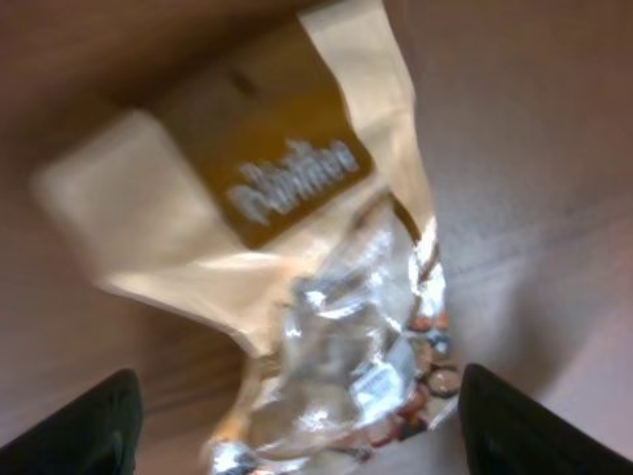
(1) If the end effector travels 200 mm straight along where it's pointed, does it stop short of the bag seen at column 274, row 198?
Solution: no
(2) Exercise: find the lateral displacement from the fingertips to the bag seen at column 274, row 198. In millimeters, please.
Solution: left by 10 mm
